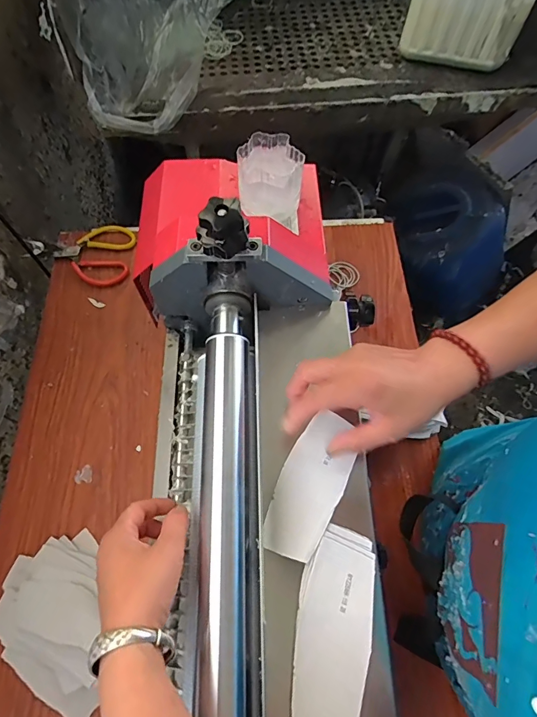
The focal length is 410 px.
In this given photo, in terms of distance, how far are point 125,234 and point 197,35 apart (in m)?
0.36

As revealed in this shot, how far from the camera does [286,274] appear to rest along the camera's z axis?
0.40 m

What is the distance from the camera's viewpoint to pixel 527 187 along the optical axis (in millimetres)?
1488

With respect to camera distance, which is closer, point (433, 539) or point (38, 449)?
point (433, 539)

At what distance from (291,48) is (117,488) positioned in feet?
2.92

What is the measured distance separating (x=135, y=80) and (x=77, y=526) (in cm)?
81.3

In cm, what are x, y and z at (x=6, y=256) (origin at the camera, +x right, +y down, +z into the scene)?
(-50.1, -19.5, 73.5)

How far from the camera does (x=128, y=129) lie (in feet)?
2.21

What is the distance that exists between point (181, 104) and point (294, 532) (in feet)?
2.39

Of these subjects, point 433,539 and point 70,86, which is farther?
point 70,86

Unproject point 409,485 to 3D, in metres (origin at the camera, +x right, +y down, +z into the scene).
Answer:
(0.191, 0.174, 0.581)

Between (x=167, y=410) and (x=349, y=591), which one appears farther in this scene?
(x=167, y=410)

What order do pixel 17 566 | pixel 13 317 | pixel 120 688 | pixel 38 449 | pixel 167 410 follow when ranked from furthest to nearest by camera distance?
pixel 13 317 → pixel 38 449 → pixel 17 566 → pixel 167 410 → pixel 120 688

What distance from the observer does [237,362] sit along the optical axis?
15.48 inches

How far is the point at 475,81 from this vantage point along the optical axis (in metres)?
0.76

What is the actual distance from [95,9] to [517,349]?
0.86 m

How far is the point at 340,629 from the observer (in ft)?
1.10

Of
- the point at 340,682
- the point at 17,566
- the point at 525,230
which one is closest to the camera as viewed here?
the point at 340,682

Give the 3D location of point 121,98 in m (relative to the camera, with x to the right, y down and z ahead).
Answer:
(-0.271, -0.478, 0.710)

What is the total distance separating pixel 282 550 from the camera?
35.7 cm

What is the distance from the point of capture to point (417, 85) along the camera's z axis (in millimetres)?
768

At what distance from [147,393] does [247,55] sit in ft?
2.34

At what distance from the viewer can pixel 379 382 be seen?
1.080ft
